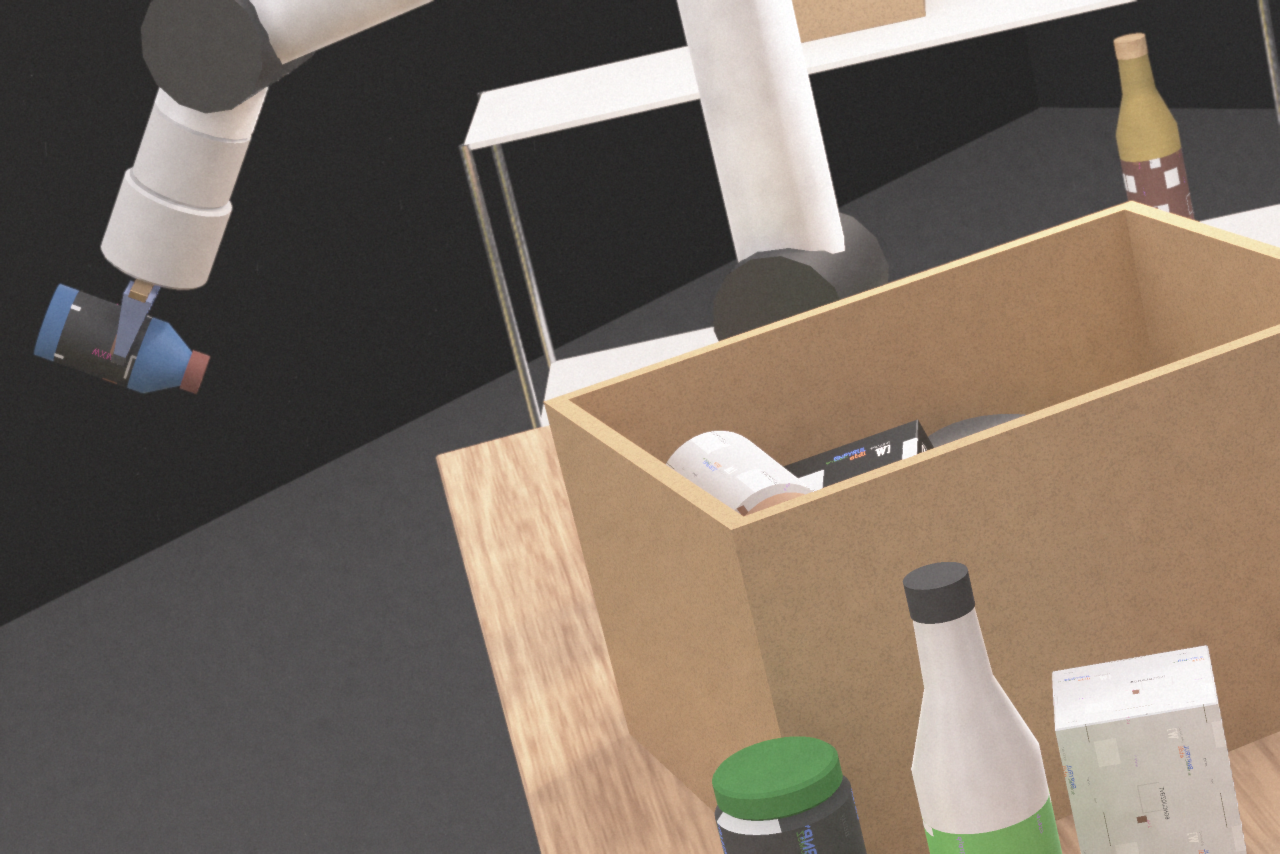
From the camera, how far is the jar @ (786,800)? In m, please. Tell me briefly.
Estimated at 1.47 m.
From the camera, how far is the bottle @ (971,732)? In m, please. Tell me briefly.
Estimated at 1.38 m.
From the camera, how far is the point at (697,494)? In m, please. Tell me briefly.
Estimated at 1.58 m.
From the camera, how far is the point at (1077,192)? In m, please. Tell me briefly.
Estimated at 5.53 m.
From the camera, how far is the point at (1055,634)? In m, please. Tell me briefly.
Estimated at 1.60 m.
From the camera, how far is the point at (979,632)? In m, please. Tell me briefly.
Estimated at 1.38 m.
How distant is the jar @ (786,800) from the point at (1142,336)? In m, please. Tell me briefly.
roughly 0.56 m
Would you say the point at (478,425) or the point at (1142,336) is farther from the camera? Tell me briefly.
The point at (478,425).
